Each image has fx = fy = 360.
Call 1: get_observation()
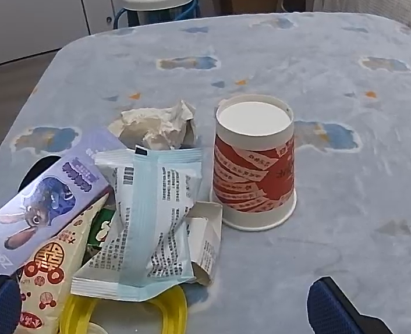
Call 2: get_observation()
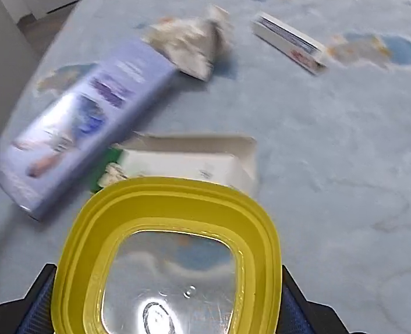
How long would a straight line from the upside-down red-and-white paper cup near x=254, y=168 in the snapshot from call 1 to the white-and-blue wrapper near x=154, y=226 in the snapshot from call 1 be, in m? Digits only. 0.078
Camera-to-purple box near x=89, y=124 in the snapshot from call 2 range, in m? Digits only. 0.230
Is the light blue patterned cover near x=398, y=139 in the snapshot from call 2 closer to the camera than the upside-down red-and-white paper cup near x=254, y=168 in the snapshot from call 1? yes
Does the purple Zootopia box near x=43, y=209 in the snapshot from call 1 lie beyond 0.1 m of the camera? yes
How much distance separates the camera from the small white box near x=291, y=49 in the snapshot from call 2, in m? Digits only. 0.270
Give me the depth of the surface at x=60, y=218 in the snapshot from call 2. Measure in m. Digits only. 0.229
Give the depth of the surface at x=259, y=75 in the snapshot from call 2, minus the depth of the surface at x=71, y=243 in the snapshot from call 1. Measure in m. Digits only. 0.053
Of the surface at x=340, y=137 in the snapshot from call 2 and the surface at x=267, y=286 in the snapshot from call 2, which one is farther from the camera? surface at x=340, y=137 in the snapshot from call 2
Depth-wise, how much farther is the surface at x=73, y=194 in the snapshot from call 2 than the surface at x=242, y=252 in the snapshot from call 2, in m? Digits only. 0.118
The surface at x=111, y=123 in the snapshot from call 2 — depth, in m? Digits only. 0.234
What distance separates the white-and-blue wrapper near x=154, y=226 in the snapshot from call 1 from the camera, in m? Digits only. 0.204
